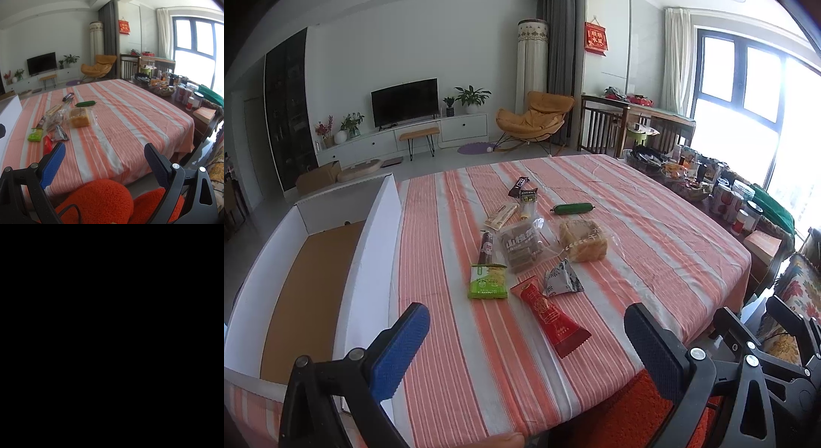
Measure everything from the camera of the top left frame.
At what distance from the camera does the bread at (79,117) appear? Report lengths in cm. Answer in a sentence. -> Measured from the camera, the bread at (79,117) is 34.8 cm away.
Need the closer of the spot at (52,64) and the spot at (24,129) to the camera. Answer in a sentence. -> Depth-wise, of the spot at (52,64) and the spot at (24,129), the nearer is the spot at (24,129).
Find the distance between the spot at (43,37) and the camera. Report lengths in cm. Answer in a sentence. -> The estimated depth of the spot at (43,37) from the camera is 196.1 cm.
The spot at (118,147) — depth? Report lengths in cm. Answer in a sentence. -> The distance from the camera to the spot at (118,147) is 29.7 cm.
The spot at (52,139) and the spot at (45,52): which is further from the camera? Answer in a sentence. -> Of the spot at (52,139) and the spot at (45,52), the more remote from the camera is the spot at (45,52).
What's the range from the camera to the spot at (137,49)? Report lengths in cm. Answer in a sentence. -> The spot at (137,49) appears at a camera distance of 256.2 cm.
